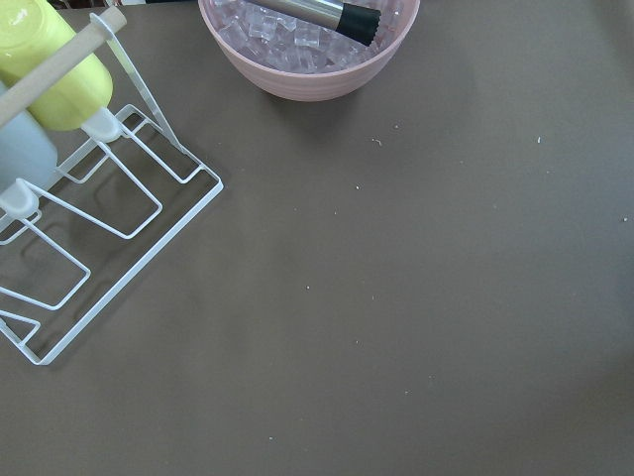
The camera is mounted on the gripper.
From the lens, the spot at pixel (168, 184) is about 45.2 cm away.
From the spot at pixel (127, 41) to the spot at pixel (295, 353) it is 37.9 cm.
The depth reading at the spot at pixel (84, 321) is 41.2 cm.
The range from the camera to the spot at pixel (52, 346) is 40.9 cm.
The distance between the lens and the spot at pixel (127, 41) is 49.9 cm.
